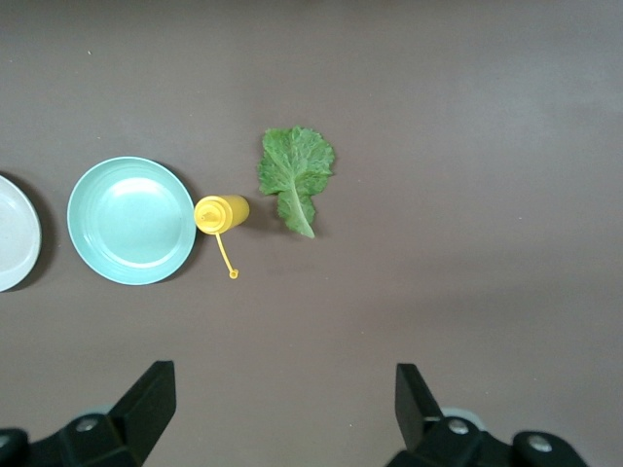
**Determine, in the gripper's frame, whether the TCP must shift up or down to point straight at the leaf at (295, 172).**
Up

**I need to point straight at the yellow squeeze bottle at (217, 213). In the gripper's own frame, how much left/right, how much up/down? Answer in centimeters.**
Left: 10.1 cm, up: 5.2 cm

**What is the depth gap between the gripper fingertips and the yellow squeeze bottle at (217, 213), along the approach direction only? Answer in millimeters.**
292 mm

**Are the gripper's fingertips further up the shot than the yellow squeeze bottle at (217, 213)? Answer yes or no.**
No

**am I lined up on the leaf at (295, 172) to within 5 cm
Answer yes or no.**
No

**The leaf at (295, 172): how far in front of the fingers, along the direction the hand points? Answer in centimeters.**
42.2 cm

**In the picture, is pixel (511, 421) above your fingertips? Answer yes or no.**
No

